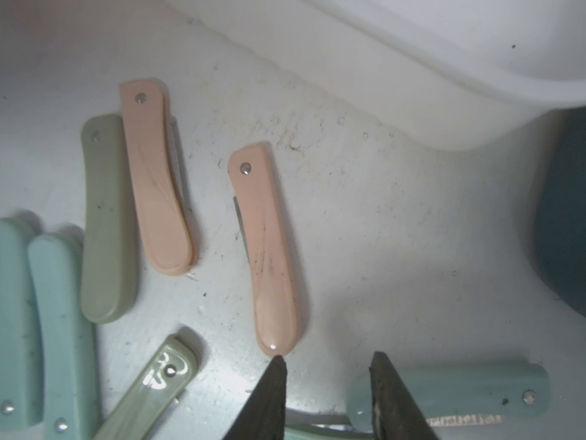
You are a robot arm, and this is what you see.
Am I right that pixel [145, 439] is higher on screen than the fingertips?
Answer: no
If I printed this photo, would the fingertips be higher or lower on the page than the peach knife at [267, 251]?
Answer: lower
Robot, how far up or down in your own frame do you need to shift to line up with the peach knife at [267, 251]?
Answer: up: 19 mm
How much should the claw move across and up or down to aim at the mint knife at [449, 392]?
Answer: right: 67 mm, down: 35 mm
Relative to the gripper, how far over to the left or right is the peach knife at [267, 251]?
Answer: left: 24 mm
